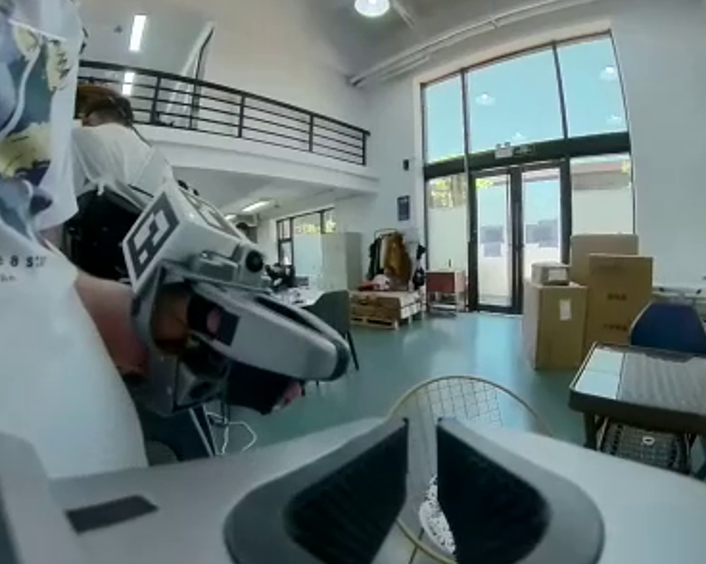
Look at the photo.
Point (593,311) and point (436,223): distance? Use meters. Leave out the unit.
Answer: 3.33
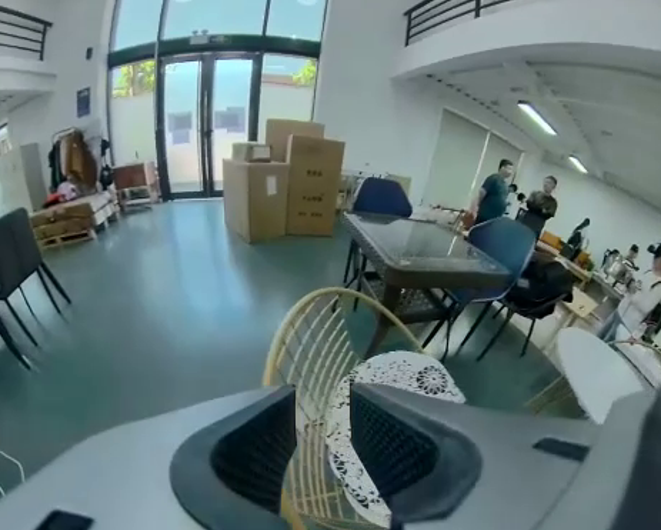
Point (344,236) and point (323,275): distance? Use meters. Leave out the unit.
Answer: 0.99
